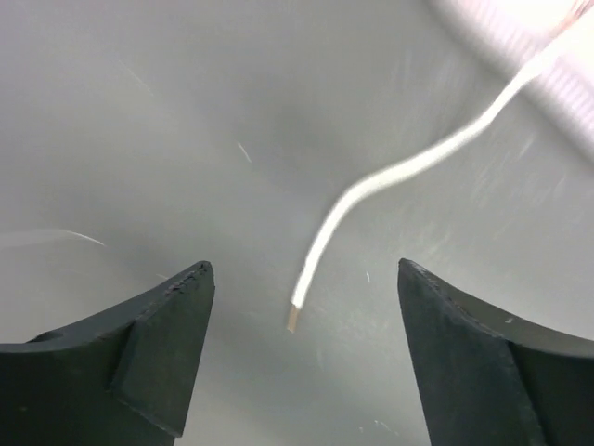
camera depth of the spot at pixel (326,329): 10 in
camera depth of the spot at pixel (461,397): 3 in
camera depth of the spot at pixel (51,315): 11 in
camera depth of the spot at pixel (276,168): 10 in
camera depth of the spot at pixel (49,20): 10 in
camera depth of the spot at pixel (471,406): 3 in
